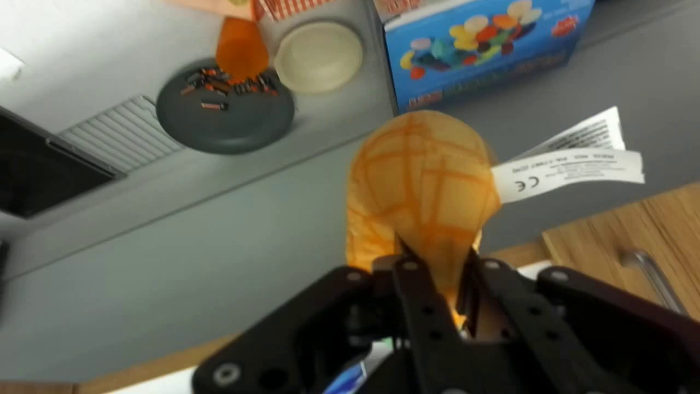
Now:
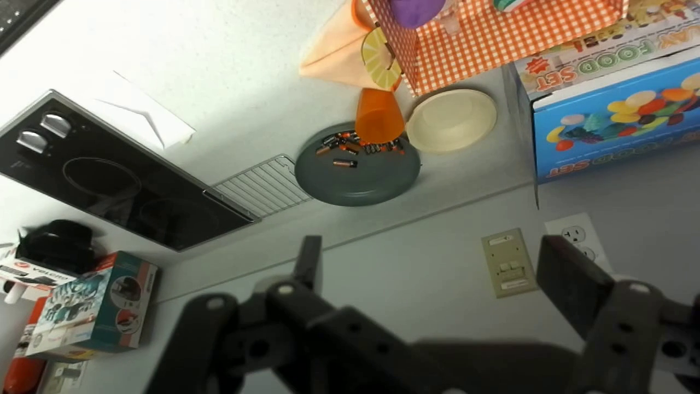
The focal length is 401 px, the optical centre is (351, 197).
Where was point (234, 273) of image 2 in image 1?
[100, 238]
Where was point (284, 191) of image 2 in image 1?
[149, 140]
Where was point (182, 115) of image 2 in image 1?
[6, 44]
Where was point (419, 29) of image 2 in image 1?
out of view
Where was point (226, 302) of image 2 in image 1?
on the gripper
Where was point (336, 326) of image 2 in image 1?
on the gripper
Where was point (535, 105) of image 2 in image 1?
[386, 27]
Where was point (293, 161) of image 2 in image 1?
[154, 102]
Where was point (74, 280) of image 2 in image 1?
out of view
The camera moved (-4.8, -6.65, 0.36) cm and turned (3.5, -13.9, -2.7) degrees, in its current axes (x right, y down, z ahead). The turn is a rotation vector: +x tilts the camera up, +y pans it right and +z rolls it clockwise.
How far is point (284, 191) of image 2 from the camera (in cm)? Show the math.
In image 1: (149, 140)
Lens distortion: small
Without the rotation = (149, 140) rotated by (-3.5, 13.9, 2.7) degrees = (263, 162)
Shift in y = 162 - 191 = -29 px
Pixels from centre = 162 - 197 = -35 px
Depth = (focal length * move down - pixels from centre * move ahead) / shift = (401 * (-6.65) - (-35) * 0.36) / (-29) = (-2666.65 - (-12.6)) / (-29) = -2654.05 / (-29) = 91.5 cm
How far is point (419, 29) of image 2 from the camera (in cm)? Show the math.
In image 1: out of view, so can't triangulate
Depth by eye ≈ 57.9 cm
